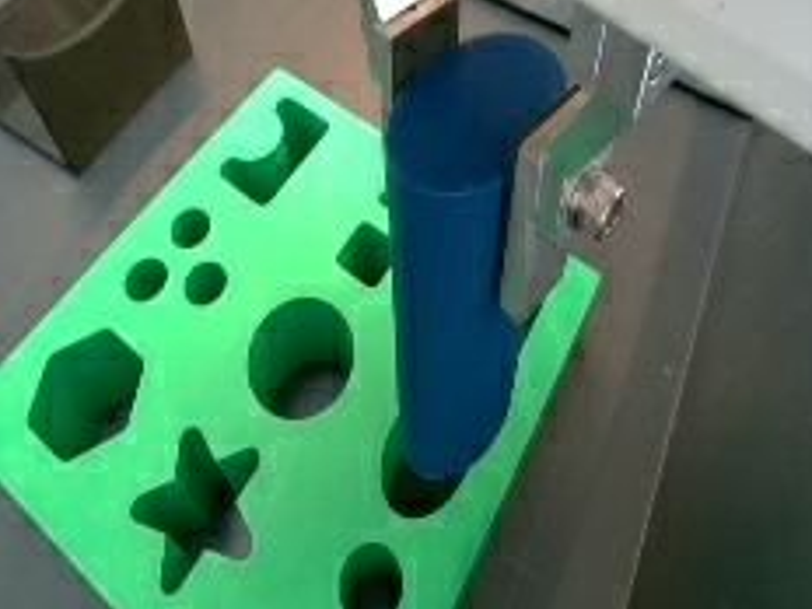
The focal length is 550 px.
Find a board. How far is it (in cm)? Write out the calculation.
Location: (103, 505)
Edge pixels: (69, 291), (478, 555)
Size in pixels = sqrt((478 - 69)**2 + (555 - 291)**2) = 487 px
True size ~ 23.1 cm
Depth = focal length * true size / size in pixels = 550 * 23.1 / 487 = 26.1 cm
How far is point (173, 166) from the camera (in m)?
0.388
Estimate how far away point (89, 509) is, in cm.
23.8
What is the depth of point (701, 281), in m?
0.358
